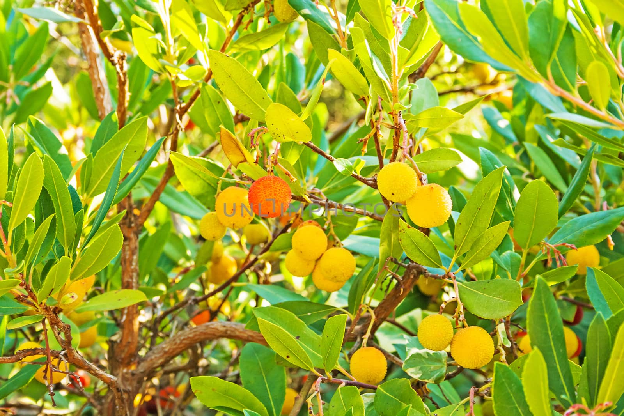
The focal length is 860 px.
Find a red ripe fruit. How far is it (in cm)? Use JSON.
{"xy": [270, 196], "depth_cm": 41.6}
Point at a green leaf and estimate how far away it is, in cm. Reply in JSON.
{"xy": [550, 340], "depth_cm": 34.3}
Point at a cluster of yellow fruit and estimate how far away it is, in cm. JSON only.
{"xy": [415, 194], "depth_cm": 41.2}
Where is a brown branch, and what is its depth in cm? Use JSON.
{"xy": [191, 340], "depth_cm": 51.4}
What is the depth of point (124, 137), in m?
0.44
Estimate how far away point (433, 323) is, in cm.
40.9
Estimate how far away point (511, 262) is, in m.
0.43
